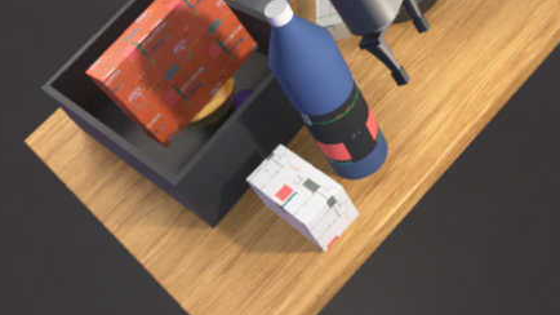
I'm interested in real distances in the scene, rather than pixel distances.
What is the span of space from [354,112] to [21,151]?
2.065 m

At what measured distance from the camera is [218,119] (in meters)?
1.272

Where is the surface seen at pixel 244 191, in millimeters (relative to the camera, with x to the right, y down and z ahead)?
(-53, 51, 1205)

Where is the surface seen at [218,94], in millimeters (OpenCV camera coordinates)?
(-102, -104, 1323)

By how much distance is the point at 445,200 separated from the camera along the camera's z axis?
80.47 inches

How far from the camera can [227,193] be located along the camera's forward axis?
46.51 inches

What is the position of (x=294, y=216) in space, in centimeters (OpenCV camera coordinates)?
(1.9, 7.6, 105.1)

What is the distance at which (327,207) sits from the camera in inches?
41.35

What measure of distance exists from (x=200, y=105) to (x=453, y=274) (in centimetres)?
93.2

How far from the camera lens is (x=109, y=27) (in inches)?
54.57

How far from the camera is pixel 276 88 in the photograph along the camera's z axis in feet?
3.811

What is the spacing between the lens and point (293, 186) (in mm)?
1080

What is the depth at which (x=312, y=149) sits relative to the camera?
1204mm

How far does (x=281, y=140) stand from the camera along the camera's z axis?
1215 mm
